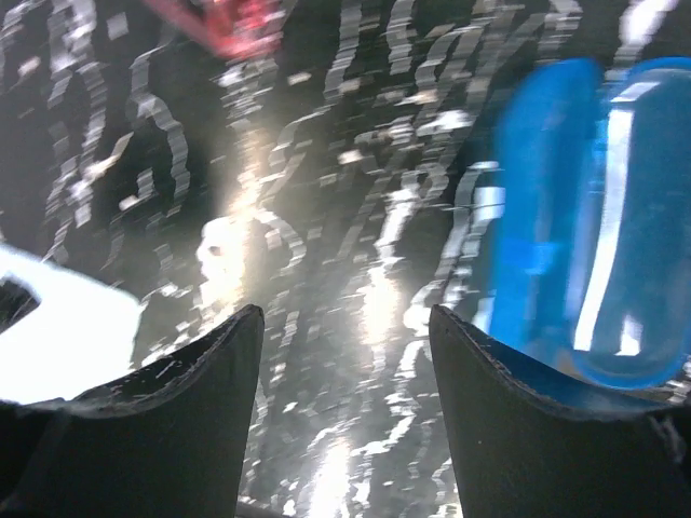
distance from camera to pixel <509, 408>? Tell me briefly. That's 7.6 centimetres.
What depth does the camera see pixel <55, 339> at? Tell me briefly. 28.6 centimetres.
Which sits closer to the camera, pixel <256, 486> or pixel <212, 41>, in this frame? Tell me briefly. That would be pixel <212, 41>.
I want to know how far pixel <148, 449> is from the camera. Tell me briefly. The depth is 6.3 centimetres.
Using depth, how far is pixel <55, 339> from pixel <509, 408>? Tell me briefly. Best guess: 31.2 centimetres.
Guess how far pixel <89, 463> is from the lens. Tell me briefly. Depth: 5.4 centimetres.
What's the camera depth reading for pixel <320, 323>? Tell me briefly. 26.0 centimetres or so.
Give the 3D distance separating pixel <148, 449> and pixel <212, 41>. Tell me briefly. Approximately 21.8 centimetres.
